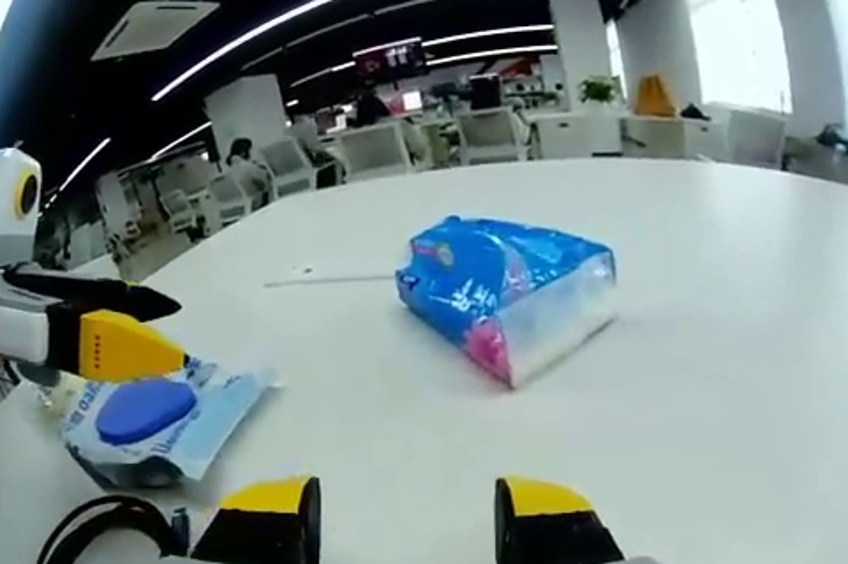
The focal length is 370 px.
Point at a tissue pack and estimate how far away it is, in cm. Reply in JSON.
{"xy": [513, 291], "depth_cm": 19.1}
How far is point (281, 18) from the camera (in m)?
3.153
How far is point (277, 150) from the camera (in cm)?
282.7
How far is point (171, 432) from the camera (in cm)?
19.1
